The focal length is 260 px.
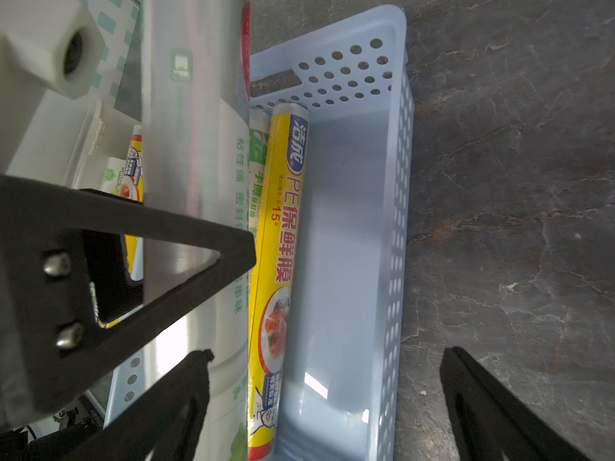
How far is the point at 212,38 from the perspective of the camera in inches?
4.47

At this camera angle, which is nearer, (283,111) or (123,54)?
(283,111)

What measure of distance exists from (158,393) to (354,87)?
230 millimetres

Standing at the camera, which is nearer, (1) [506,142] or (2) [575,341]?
(2) [575,341]

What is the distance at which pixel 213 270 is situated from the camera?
0.106 meters

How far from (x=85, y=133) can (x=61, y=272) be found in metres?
0.469

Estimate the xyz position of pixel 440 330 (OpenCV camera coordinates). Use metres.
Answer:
(0.099, 0.069, 0.187)

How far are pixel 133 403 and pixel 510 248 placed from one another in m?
0.214

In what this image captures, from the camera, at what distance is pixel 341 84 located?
0.220 metres

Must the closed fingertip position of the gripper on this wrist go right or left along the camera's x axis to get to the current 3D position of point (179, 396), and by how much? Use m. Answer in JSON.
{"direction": "left", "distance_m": 0.046}

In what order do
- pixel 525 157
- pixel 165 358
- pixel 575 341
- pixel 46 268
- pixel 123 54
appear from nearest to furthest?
pixel 46 268 < pixel 165 358 < pixel 575 341 < pixel 525 157 < pixel 123 54

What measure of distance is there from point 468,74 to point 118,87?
0.698 m

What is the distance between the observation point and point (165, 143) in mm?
112

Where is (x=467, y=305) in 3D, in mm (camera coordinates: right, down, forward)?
(116, 50, 180)

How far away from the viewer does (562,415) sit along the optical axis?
0.147 metres

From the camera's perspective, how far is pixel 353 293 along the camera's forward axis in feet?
0.742

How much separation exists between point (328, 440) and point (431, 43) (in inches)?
13.13

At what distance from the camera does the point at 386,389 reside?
0.146 metres

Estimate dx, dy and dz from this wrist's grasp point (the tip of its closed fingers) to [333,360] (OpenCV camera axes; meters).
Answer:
(0.017, 0.058, 0.132)

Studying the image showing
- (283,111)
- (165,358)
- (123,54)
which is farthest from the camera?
(123,54)

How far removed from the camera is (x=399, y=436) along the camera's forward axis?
19.2 cm

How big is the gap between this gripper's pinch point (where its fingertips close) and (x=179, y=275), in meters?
0.068

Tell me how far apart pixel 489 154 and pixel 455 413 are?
0.175 metres

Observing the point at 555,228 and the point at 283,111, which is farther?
the point at 283,111

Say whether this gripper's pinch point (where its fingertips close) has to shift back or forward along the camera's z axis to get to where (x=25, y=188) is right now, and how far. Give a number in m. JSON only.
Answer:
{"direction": "back", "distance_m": 0.029}

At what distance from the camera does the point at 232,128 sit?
12.2 centimetres

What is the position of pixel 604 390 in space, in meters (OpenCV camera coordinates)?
(0.170, 0.086, 0.139)
